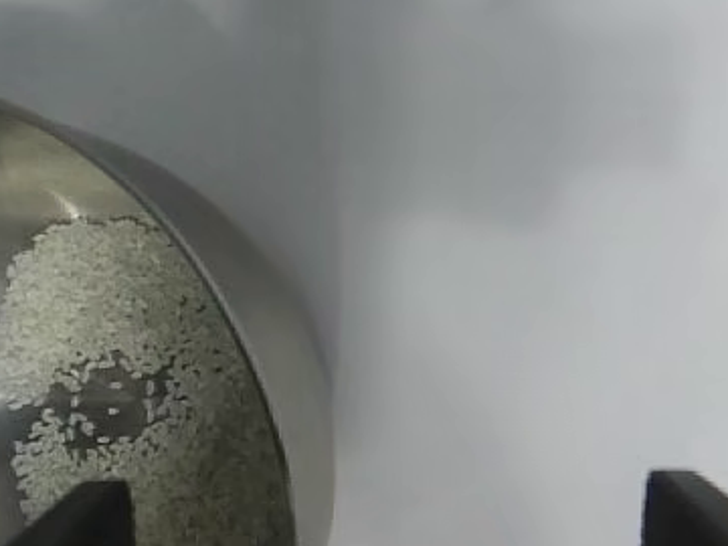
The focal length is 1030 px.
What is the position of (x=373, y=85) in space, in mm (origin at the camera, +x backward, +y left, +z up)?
(-299, -3, 54)

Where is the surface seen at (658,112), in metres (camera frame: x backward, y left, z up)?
(-0.274, -0.077, 0.042)

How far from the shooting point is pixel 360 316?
30.7 centimetres

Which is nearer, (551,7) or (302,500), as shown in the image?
(302,500)

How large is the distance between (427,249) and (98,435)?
130 mm

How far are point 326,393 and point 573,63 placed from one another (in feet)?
0.38

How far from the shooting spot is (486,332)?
0.967ft

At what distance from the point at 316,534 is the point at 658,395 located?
0.10 meters

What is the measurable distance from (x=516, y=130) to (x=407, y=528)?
0.398ft

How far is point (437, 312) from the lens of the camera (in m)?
0.30

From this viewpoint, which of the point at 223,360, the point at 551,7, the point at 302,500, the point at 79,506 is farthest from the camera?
the point at 223,360

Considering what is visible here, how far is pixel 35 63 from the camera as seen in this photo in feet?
1.10

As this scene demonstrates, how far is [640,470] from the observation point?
0.932 feet

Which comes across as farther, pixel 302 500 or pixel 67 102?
pixel 67 102

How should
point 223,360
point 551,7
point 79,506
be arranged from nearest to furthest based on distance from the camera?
1. point 79,506
2. point 551,7
3. point 223,360

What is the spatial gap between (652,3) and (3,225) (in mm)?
209

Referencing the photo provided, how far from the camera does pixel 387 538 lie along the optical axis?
31.1 centimetres

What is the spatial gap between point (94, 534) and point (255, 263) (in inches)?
6.95

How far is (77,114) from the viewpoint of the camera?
0.33 m

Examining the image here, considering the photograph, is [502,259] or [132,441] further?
[132,441]

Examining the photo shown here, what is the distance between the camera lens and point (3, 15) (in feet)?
1.11

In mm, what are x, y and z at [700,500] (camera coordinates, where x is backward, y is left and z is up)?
(-109, -35, -24)

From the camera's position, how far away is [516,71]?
28.5cm
